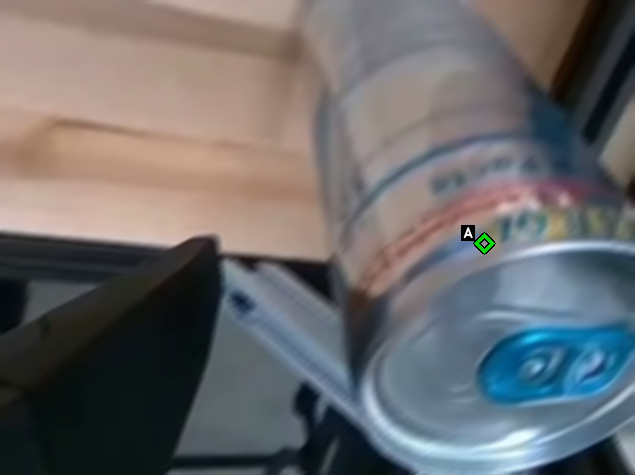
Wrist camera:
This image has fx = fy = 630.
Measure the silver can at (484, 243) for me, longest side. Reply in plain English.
My estimate is 8.7 cm.

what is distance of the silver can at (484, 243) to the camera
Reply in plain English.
I'd say 8.8 cm.

